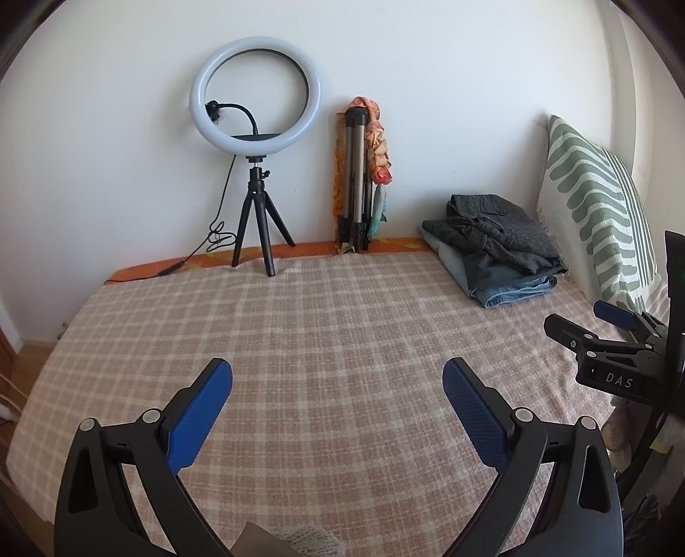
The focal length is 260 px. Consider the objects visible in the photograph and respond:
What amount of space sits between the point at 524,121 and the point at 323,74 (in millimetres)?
541

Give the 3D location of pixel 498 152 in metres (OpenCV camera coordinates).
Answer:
(0.414, -0.342, 0.528)

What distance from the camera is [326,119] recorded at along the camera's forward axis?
461mm

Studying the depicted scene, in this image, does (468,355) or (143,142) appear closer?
(468,355)

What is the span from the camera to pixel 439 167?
0.54m

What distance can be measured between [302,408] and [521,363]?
298 millimetres

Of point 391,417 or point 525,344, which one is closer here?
point 391,417

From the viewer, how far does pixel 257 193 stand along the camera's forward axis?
17.65 inches

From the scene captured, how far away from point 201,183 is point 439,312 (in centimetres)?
54.0

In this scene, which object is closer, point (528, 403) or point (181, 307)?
point (528, 403)

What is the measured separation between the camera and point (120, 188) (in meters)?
0.44

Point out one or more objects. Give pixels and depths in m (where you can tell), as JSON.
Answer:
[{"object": "small tripod", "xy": [257, 187], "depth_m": 0.446}, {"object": "wooden floor", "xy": [26, 364]}, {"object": "scarf", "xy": [379, 148], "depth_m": 0.444}, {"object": "checked blanket", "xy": [326, 326], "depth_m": 0.370}]

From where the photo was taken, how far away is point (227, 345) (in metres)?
0.33

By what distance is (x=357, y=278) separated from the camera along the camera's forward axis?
47.4 centimetres

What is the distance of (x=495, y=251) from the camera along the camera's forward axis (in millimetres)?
398

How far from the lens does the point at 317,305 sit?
0.41m

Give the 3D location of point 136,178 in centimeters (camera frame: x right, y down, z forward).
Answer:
(-47.0, -24.8, 44.4)

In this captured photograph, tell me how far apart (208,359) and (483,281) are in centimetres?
43.1
